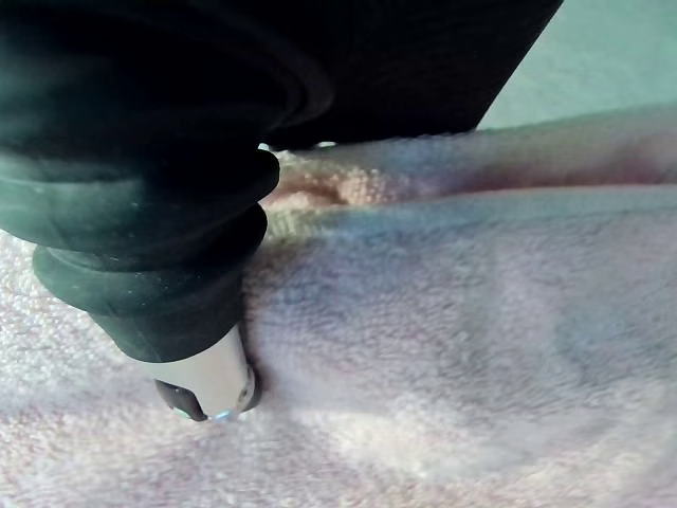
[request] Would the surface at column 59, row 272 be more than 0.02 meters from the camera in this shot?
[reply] Yes.
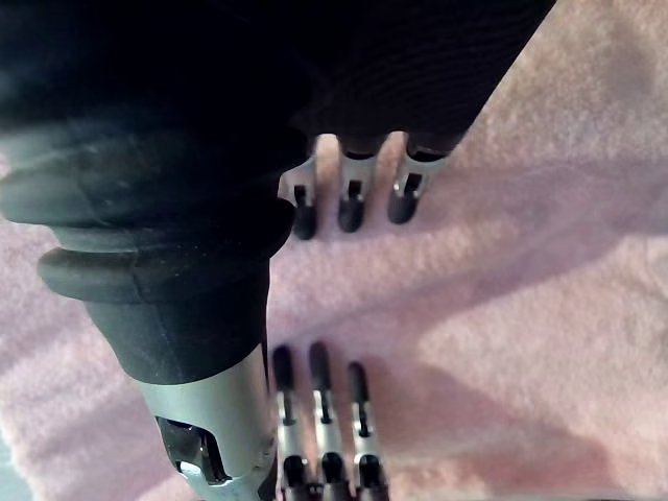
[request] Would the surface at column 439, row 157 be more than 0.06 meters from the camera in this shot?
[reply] Yes.
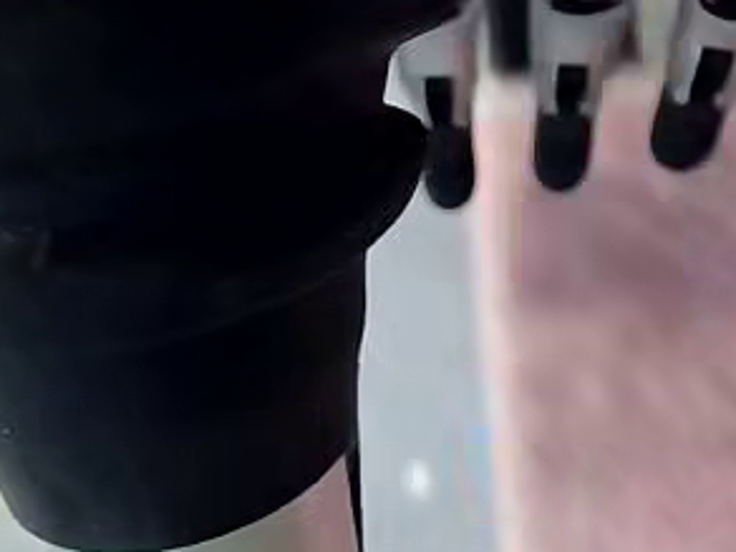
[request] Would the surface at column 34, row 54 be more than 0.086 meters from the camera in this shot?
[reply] No.
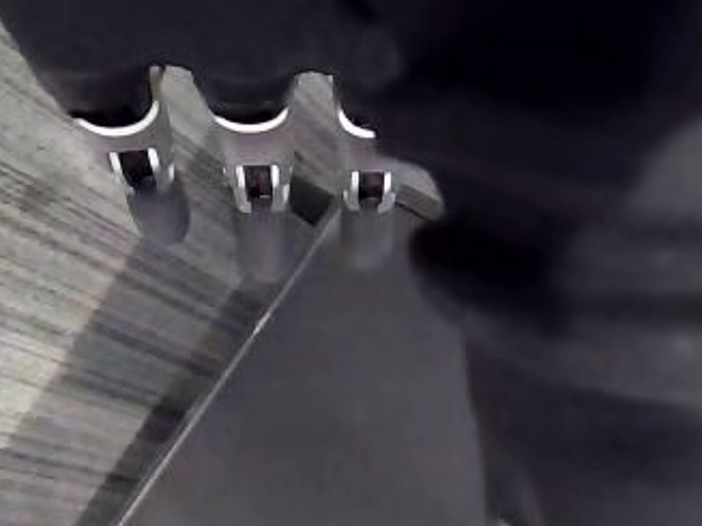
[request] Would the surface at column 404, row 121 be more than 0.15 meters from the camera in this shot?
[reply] No.
